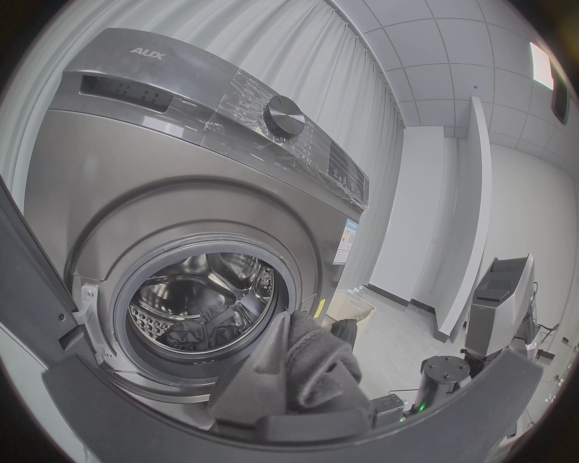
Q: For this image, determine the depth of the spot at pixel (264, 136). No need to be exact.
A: The spot at pixel (264, 136) sits about 0.17 meters away.
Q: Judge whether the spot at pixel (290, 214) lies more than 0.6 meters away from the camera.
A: no
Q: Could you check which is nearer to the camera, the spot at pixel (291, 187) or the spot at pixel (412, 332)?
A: The nearer one is the spot at pixel (291, 187).
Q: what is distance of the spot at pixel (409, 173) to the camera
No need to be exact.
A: The spot at pixel (409, 173) sits about 2.04 meters away.
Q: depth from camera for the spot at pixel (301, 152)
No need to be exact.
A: 0.21 meters from the camera.
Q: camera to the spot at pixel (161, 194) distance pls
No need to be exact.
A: Around 0.14 meters.
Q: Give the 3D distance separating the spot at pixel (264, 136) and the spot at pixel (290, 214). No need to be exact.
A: That's roughly 0.12 meters.
